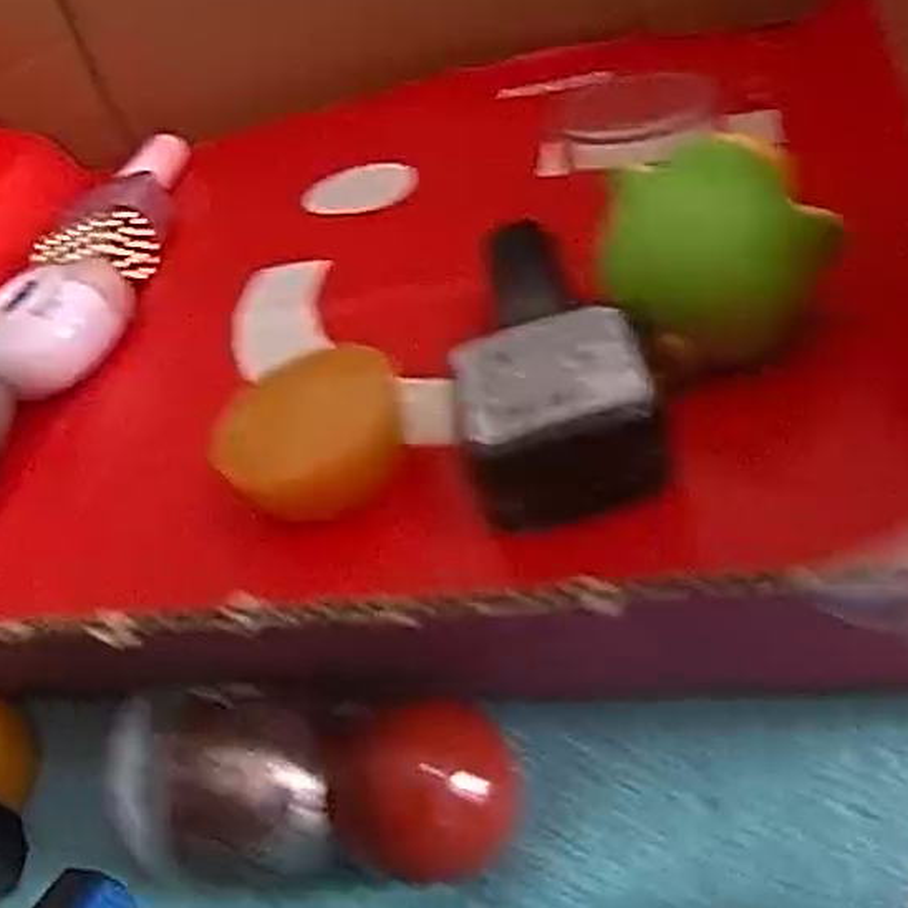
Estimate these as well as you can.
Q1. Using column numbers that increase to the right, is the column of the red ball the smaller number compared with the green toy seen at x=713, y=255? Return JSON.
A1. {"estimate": "yes"}

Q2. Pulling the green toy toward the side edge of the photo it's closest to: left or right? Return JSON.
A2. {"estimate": "right"}

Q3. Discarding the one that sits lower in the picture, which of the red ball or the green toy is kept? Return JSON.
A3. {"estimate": "the green toy"}

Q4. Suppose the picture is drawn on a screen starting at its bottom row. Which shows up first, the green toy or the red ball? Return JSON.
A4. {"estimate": "the red ball"}

